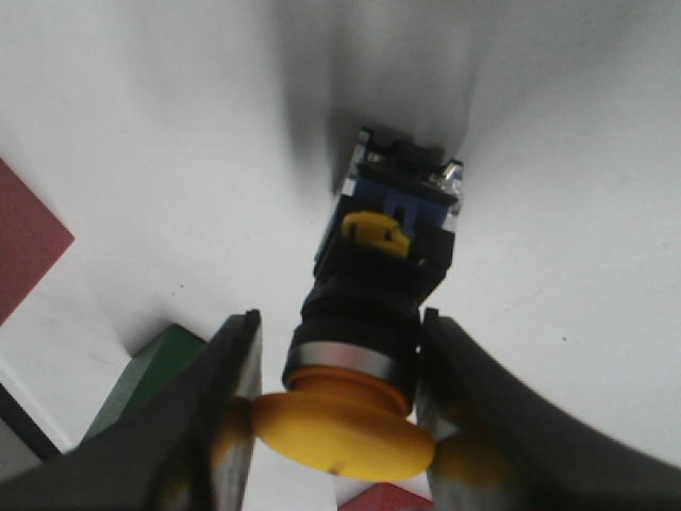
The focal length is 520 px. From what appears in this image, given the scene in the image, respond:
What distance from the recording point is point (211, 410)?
0.079 m

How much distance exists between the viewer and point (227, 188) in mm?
170

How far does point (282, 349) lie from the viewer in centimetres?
22.6

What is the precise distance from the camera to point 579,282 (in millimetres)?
160

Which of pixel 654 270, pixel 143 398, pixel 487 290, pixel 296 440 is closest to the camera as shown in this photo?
pixel 296 440

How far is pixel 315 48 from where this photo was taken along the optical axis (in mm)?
130

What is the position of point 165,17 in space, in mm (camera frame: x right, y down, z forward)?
(-45, -55, 135)

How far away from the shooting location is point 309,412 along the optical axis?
9.4 centimetres

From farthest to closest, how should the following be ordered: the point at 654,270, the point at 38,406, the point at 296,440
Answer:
the point at 38,406 > the point at 654,270 > the point at 296,440

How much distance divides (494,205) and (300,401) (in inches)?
3.27

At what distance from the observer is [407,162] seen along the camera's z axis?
0.134 m

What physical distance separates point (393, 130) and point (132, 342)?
0.179 metres

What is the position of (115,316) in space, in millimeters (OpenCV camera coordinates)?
(-103, 39, 240)

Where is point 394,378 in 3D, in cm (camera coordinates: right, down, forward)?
(1.1, 2.9, 10.5)

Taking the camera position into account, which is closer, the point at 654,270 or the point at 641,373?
the point at 654,270

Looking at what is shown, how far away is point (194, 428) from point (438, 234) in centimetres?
7.4

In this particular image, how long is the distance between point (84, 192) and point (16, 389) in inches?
8.10

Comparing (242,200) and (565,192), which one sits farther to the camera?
(242,200)

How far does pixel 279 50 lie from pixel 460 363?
0.289 ft

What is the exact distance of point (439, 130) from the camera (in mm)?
137

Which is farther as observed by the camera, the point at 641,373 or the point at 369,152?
the point at 641,373

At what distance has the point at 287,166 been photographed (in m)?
0.158

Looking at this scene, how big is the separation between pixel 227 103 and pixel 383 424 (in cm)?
9.7
